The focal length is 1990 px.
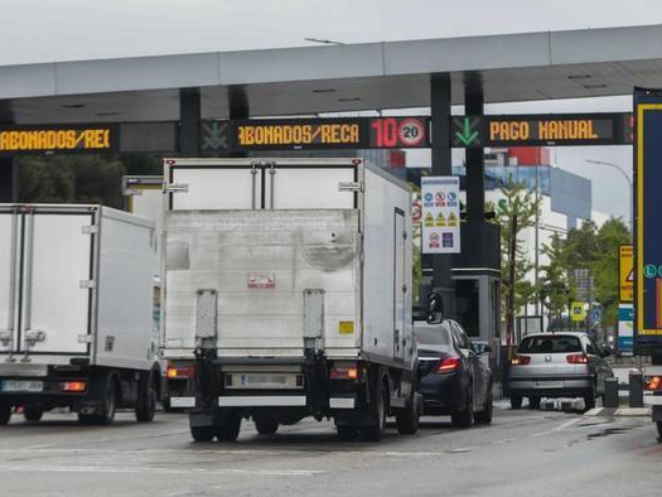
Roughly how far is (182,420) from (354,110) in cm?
1670

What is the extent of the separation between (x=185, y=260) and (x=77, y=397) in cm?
691

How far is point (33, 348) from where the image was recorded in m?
27.7

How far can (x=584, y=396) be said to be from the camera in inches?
1468

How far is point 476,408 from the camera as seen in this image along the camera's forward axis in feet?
94.9

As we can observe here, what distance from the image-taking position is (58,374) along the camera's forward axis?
91.7 ft

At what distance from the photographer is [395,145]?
37.9 metres

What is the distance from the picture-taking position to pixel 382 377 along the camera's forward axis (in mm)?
23280

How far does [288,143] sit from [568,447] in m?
17.2

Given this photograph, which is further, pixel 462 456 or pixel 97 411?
pixel 97 411

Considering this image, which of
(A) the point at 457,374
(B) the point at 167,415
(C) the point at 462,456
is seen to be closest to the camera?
(C) the point at 462,456

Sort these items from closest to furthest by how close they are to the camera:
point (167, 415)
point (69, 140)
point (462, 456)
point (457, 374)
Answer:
point (462, 456) < point (457, 374) < point (167, 415) < point (69, 140)

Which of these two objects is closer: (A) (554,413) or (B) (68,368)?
(B) (68,368)

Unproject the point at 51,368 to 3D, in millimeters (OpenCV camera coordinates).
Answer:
(-3917, 1685, 27849)

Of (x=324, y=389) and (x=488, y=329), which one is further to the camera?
(x=488, y=329)

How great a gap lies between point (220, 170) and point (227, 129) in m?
17.4

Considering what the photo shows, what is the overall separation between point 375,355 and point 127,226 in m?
7.75

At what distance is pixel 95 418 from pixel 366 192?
27.7 feet

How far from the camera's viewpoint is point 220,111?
45.7 m

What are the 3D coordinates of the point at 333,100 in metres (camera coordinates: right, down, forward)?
(0.06, -3.27, 43.90)

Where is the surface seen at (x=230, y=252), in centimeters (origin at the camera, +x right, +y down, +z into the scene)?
(-111, 5, 2182)

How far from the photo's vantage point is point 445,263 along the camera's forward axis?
130 feet

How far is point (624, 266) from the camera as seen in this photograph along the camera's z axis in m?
35.2
